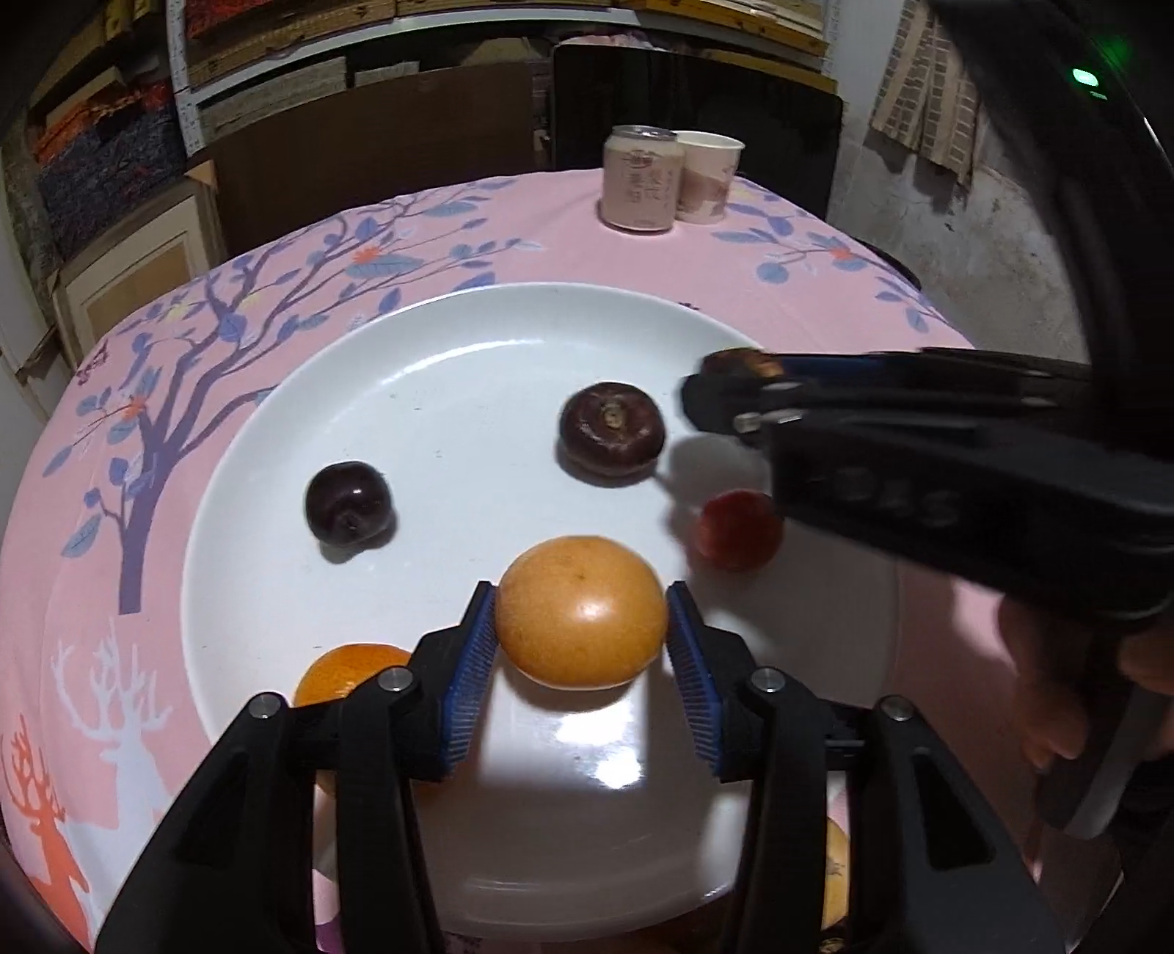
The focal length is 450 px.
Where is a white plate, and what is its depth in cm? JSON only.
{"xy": [243, 470], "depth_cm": 14.5}
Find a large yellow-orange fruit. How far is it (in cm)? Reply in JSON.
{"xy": [580, 611], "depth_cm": 9.6}
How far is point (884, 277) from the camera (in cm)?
31.0
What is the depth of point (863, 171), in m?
1.044
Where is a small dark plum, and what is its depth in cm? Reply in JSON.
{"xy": [348, 504], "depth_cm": 13.7}
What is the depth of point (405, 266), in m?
0.294
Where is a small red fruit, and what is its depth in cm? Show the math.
Pixel: (736, 530)
Opposite edges: (737, 489), (737, 572)
Span in pixels = 572 - 489 = 83 px
True span ~ 2.8 cm
Distance from the camera = focal length * true span / span in pixels = 450 * 2.8 / 83 = 15.2 cm
